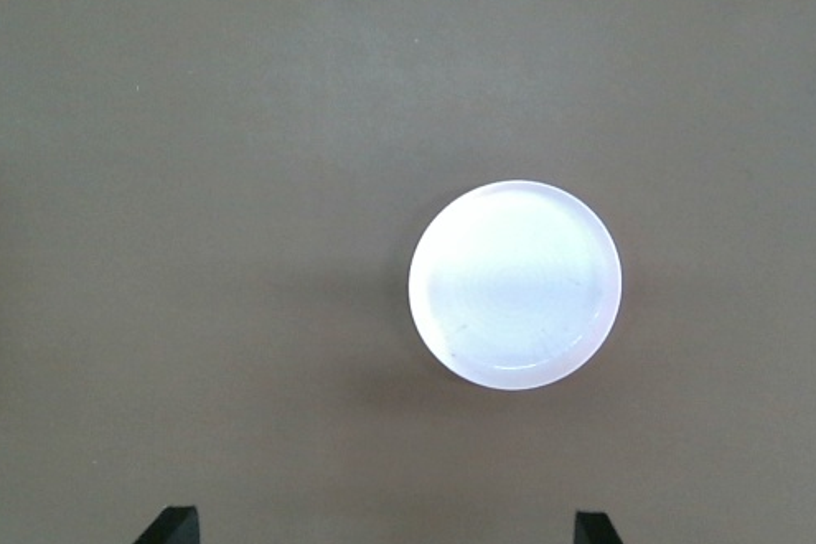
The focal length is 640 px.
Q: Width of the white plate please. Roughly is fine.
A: 18 cm.
